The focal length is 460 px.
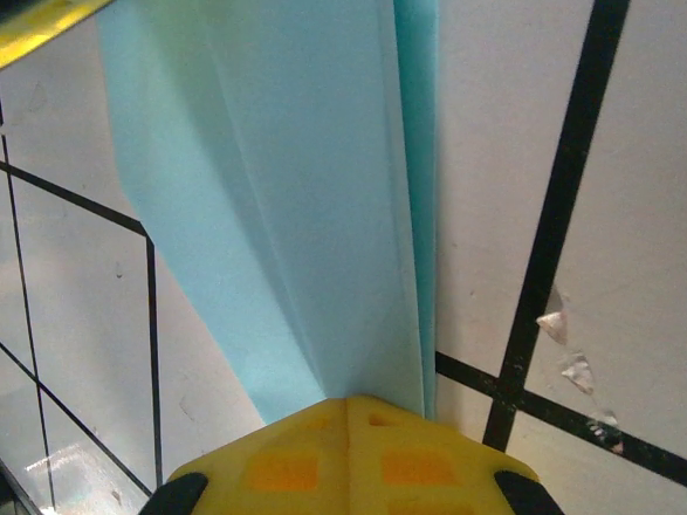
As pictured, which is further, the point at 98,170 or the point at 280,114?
the point at 98,170

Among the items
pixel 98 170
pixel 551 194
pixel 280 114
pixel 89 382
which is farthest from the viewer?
pixel 89 382

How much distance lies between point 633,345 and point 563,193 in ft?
0.073

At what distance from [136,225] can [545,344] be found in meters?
0.110

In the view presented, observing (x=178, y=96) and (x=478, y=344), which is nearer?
(x=478, y=344)

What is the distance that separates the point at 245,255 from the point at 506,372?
0.061 meters

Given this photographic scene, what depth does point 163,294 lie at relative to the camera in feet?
0.425

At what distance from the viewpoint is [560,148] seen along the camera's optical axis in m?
0.062

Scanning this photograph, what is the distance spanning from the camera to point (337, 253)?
89 millimetres

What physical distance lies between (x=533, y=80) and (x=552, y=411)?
0.158ft

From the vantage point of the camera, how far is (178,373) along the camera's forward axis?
13.4cm

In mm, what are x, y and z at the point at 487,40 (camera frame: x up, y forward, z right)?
(30, 64, 20)

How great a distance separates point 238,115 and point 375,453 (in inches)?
2.74

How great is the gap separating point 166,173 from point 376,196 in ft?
0.205

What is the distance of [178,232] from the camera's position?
0.389 feet

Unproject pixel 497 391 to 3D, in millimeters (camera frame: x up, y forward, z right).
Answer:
(-22, 75, 25)

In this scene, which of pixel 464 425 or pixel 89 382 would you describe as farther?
pixel 89 382

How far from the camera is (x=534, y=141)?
2.49 inches

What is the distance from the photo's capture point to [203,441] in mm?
134

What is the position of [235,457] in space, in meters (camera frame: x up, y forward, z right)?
(-0.030, 0.068, -0.016)

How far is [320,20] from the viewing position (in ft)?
0.256

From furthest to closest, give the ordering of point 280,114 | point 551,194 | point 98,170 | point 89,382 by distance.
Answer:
1. point 89,382
2. point 98,170
3. point 280,114
4. point 551,194

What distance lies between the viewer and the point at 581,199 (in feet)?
0.202
